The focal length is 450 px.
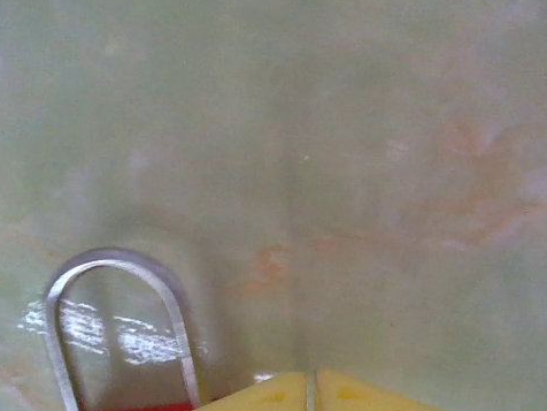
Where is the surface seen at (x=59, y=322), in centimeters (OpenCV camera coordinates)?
(-4.9, 2.7, 10.4)

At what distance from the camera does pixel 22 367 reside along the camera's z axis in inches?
4.21

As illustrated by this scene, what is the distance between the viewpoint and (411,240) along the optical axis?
9.3cm

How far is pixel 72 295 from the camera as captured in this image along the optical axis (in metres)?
0.102

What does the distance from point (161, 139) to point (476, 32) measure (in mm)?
65

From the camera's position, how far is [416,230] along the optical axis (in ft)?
0.304

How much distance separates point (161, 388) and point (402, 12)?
9.7 centimetres

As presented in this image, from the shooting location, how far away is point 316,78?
0.088 meters

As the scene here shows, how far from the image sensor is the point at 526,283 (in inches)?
3.66

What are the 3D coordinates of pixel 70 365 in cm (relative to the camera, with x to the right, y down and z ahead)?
(-4.7, 3.7, 10.6)

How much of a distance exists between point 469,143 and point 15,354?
0.366 feet

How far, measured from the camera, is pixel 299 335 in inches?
3.93

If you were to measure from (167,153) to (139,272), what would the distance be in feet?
0.088

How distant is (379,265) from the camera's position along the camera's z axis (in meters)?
0.095

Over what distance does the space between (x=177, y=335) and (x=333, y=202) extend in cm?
4.7

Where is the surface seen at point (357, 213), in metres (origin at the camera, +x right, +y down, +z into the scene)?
(0.018, 0.002, 0.093)

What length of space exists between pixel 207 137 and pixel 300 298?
0.040 meters

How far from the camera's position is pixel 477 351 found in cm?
9.7
